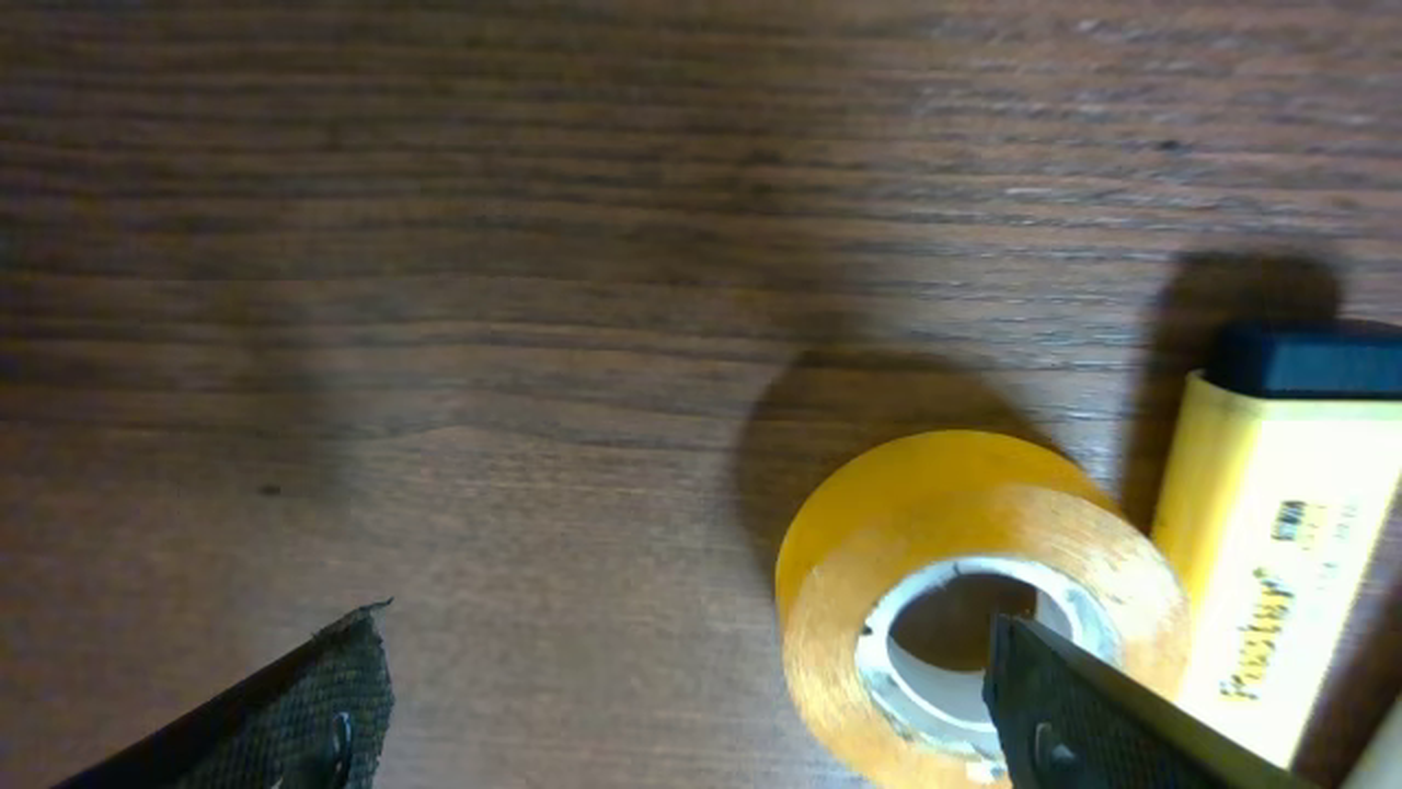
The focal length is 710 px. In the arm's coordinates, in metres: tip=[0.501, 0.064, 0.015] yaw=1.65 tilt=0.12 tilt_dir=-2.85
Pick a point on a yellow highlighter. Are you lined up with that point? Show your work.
Yellow highlighter: at (1286, 441)
Spot straight below the gripper: (697, 563)
Gap right in the picture: about 0.076 m
Gap up in the picture: about 0.029 m
Picture right, in the arm's axes = (cos(yaw), sin(yaw)) = (cos(1.65), sin(1.65)) = (-0.079, 0.997)
Picture up, in the arm's axes = (-sin(yaw), cos(yaw)) = (-0.997, -0.079)
Move = gap right * picture right + gap up * picture up = 0.076 * (-0.079, 0.997) + 0.029 * (-0.997, -0.079) = (-0.035, 0.073) m
Goal = tip + move = (0.501, 0.064) + (-0.035, 0.073) = (0.466, 0.137) m
Length of the move = sqrt((-0.035)^2 + 0.073^2) = 0.081 m
Lined up (within 0.02 m)? 0.081 >= 0.02, so no
